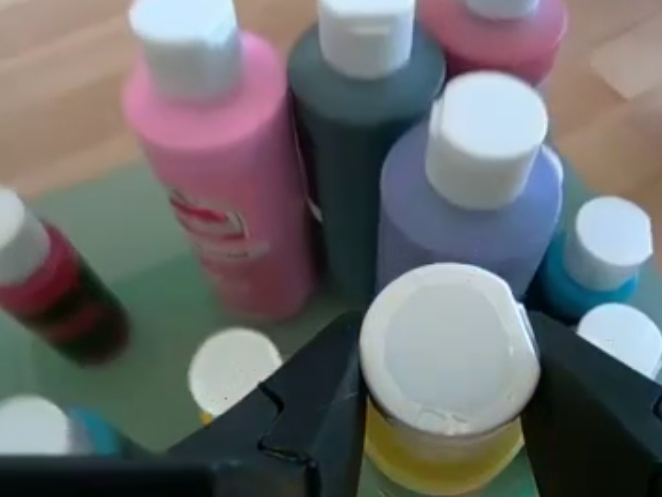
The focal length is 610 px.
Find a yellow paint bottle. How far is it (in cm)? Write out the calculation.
Pixel: (449, 359)
Edges: (370, 395), (535, 385)
Span in pixels = sqrt((535 - 370)^2 + (395 - 385)^2) = 165 px
Physical span ≈ 2.4 cm
Depth = focal length * physical span / span in pixels = 610 * 2.4 / 165 = 8.9 cm
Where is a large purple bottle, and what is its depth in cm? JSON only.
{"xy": [471, 171], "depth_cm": 14.4}
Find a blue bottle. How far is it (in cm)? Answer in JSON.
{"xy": [595, 257], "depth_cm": 20.0}
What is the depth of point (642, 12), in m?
0.42
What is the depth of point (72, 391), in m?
0.27
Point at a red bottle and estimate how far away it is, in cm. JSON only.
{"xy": [32, 276], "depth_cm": 21.3}
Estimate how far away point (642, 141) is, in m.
0.36
